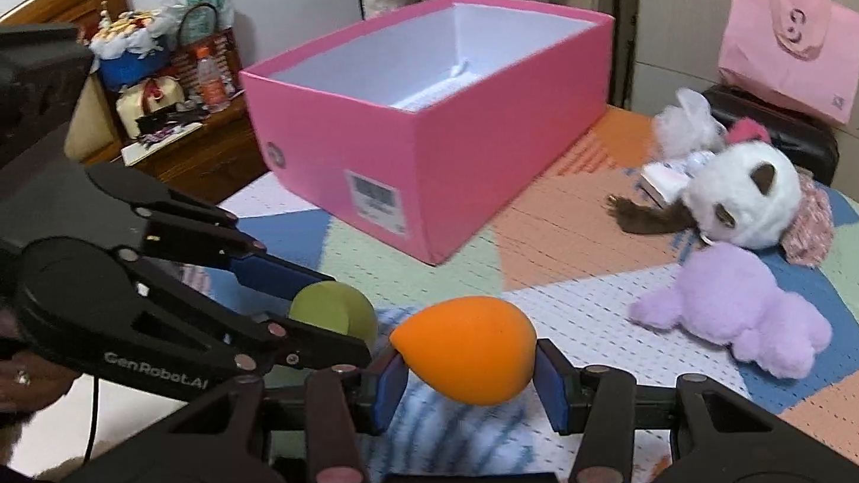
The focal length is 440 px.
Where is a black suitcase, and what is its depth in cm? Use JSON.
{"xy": [804, 138], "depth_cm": 66.5}
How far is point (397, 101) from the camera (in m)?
0.46
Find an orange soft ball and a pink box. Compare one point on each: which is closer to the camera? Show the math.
Orange soft ball: at (472, 349), depth ≈ 12.8 cm
Pink box: at (409, 122), depth ≈ 21.1 cm
Comparison: 12.8 < 21.1
Closer: orange soft ball
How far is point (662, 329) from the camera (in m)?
0.23
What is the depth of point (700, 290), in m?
0.21
